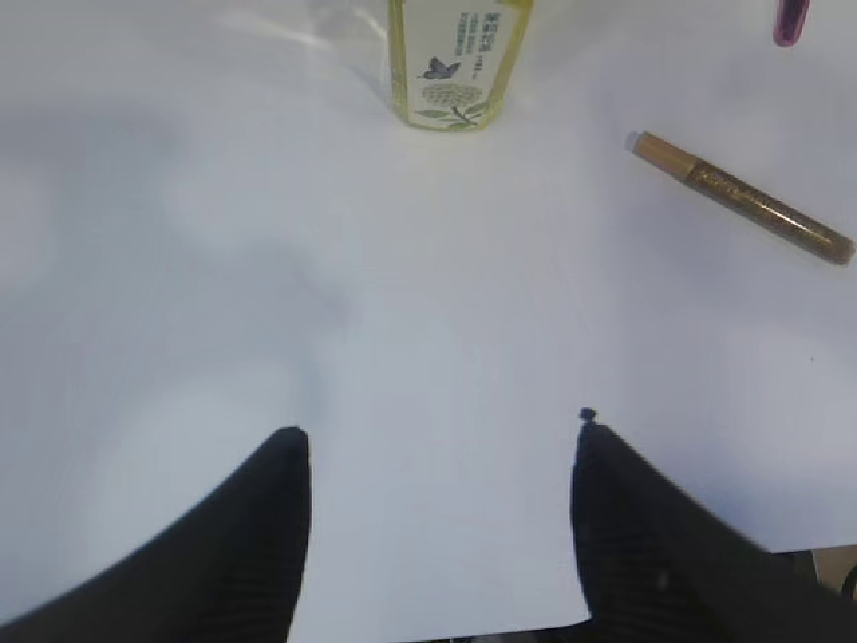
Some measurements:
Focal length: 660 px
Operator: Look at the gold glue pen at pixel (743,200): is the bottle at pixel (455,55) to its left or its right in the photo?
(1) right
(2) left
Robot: (2)
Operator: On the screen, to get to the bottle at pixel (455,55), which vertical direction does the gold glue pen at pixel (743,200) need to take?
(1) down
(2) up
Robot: (2)
